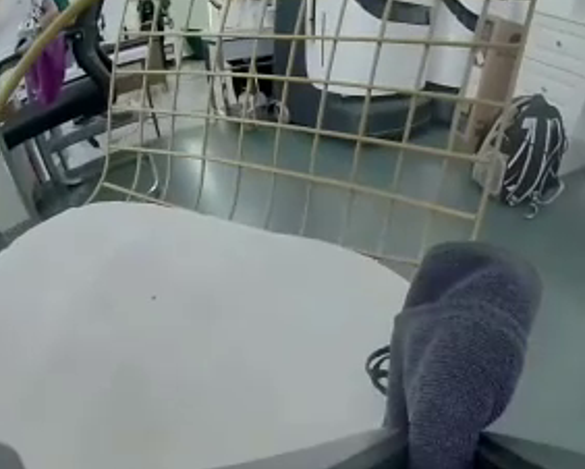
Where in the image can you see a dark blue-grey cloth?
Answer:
x=451, y=380
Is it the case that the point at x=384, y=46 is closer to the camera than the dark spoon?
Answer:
I can't tell, because I don't see any dark spoon.
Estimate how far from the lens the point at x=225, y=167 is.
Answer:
4.9ft
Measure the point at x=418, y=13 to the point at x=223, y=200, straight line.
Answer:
3.9ft
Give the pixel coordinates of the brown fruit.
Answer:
I can't spot any brown fruit.
